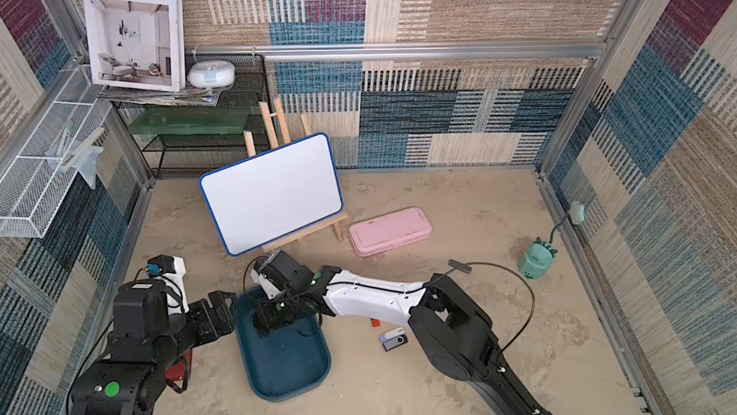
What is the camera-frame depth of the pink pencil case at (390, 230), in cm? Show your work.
Opposite edges: (351, 242), (429, 219)
Physical span: about 21.4 cm
Span in the image = sqrt((429 - 351)^2 + (242 - 219)^2) = 81 px
Focal length: about 420 px
Depth = focal length * physical span / span in the image = 420 * 21.4 / 81 = 111.0 cm
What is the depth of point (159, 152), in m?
1.18
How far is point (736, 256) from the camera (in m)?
0.68
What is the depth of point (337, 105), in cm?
110.7
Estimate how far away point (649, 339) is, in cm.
87.9
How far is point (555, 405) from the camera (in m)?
0.83
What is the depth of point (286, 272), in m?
0.76
